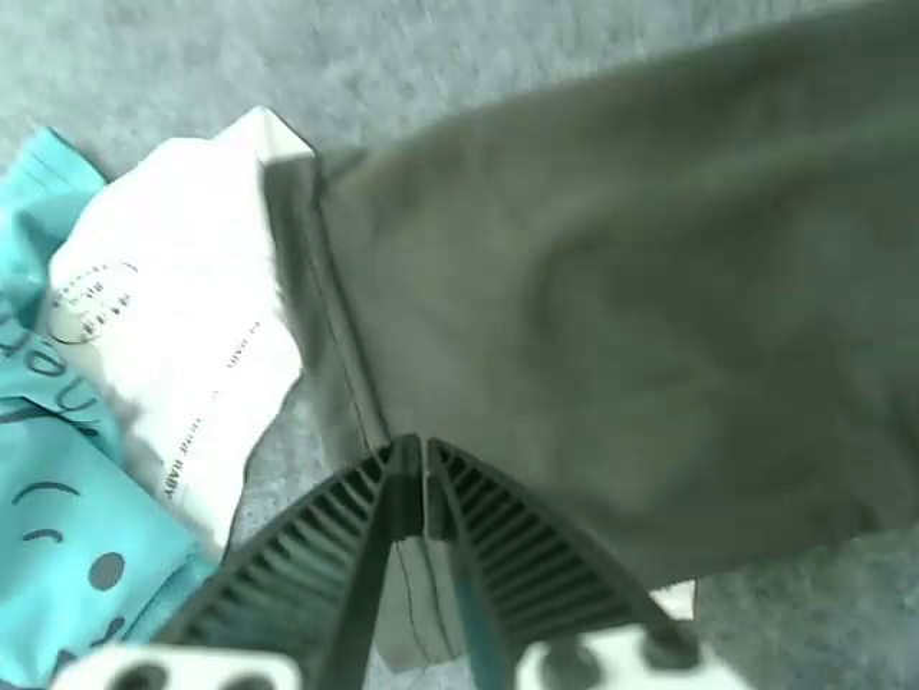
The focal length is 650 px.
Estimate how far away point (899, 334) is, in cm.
19.5
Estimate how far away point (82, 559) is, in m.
0.189
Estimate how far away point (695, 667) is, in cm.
7.3
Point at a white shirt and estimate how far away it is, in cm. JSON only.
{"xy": [181, 347], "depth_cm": 21.7}
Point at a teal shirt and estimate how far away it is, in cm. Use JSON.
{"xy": [66, 531], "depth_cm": 19.1}
